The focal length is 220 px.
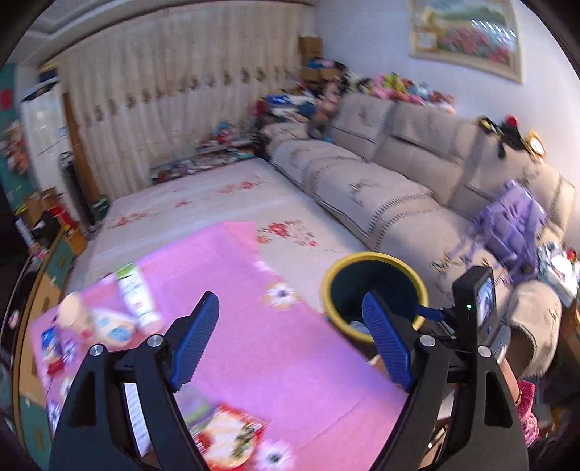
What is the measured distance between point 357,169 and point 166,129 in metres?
2.29

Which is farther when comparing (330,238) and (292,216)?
(292,216)

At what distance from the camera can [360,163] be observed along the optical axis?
1.52 m

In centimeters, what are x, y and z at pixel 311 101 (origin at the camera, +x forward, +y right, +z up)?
(206.1, 24.9, 147.3)

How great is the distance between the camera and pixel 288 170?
5.999 ft

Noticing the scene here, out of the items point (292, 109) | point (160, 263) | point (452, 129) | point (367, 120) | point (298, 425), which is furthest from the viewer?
point (292, 109)

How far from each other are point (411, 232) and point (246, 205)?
46.03 inches

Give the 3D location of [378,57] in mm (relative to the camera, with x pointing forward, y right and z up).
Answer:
(1469, 868, 1743)

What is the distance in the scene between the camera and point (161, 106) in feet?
6.50

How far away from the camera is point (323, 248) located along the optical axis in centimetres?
125.5

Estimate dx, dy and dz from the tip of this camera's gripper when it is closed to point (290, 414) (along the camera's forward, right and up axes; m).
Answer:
(0.101, 0.003, -0.201)

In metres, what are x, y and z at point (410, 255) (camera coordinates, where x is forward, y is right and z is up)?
(0.886, 0.545, -0.072)

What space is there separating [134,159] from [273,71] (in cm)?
203.2

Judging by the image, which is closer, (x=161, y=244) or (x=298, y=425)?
(x=298, y=425)

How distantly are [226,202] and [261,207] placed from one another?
302 millimetres

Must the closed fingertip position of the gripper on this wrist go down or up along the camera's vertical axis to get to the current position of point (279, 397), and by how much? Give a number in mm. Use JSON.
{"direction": "down", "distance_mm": 184}

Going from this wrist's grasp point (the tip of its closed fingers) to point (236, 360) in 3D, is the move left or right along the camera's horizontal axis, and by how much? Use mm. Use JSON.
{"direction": "left", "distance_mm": 78}

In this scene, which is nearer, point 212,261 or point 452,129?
point 212,261

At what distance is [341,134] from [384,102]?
540 millimetres

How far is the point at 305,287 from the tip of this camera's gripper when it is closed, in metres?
0.94

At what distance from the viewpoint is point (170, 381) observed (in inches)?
2.38

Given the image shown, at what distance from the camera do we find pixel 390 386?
0.25 m

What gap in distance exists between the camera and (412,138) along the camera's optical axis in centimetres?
129.7

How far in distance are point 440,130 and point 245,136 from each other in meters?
2.11

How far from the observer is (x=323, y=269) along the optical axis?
1.13m

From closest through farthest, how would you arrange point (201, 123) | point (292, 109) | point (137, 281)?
point (137, 281) → point (292, 109) → point (201, 123)

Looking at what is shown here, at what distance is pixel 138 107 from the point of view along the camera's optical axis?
1819mm
